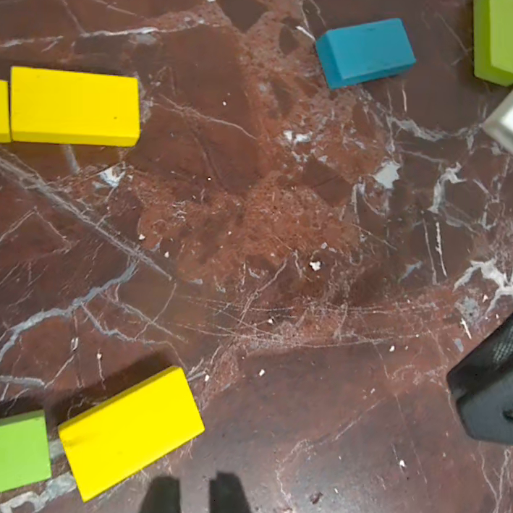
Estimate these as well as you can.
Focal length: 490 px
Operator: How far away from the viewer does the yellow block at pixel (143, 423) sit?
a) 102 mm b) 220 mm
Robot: b
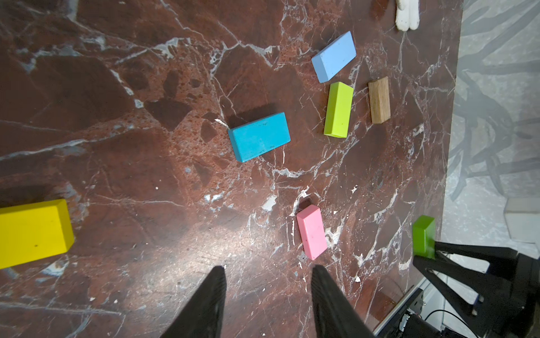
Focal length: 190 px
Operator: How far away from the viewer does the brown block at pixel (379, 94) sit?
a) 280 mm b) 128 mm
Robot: a
